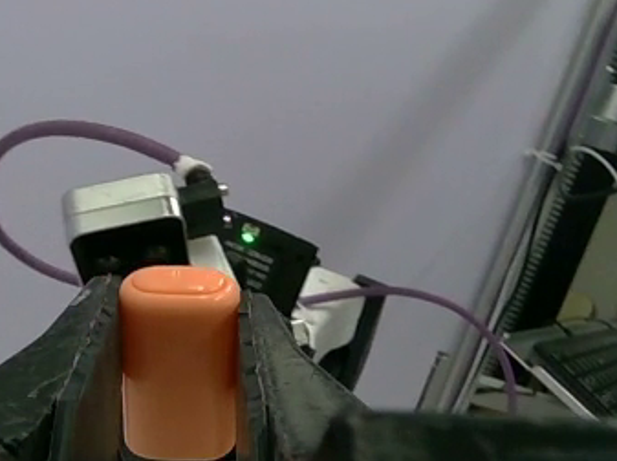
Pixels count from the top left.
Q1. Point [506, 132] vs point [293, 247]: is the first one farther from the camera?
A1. Yes

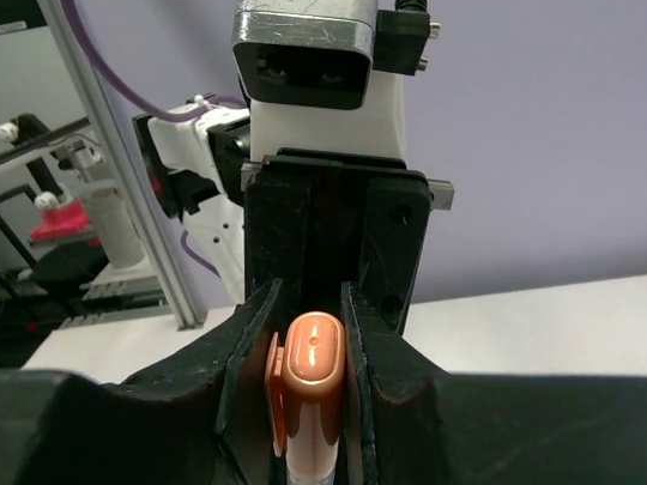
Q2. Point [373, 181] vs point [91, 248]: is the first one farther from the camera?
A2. No

